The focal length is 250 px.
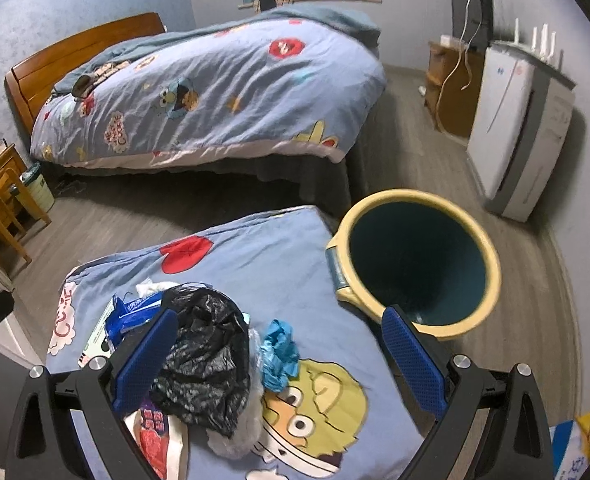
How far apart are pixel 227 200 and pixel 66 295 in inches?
23.54

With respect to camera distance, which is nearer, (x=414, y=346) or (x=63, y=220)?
(x=414, y=346)

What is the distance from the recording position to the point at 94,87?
2.225ft

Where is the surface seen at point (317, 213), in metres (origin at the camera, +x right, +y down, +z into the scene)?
(0.040, -0.045, 0.436)

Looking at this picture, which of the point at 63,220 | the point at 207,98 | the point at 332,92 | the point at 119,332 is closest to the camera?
the point at 119,332

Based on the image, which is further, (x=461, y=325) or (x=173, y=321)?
(x=461, y=325)

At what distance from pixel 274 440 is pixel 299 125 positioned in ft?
1.474

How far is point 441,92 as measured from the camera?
0.991 metres

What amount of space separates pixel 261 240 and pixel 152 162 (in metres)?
0.540

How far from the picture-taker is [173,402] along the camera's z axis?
175 mm

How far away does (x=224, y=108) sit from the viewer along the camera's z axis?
0.512 m

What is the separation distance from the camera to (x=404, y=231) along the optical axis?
1.464 ft

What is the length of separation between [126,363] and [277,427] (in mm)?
229

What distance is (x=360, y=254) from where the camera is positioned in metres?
0.457

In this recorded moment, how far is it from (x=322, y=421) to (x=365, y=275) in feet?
1.141

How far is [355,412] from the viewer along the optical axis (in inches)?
8.80

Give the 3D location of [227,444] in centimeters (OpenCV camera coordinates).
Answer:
(-5.8, 18.7, 17.1)

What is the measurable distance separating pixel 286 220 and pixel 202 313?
0.218 metres

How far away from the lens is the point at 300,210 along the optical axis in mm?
434

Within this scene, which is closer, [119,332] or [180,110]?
[119,332]

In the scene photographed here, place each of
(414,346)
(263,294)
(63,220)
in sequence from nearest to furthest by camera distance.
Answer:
1. (414,346)
2. (263,294)
3. (63,220)

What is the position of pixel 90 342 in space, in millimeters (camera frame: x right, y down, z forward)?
(-298, 153, 260)

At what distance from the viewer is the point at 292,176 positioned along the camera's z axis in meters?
0.617
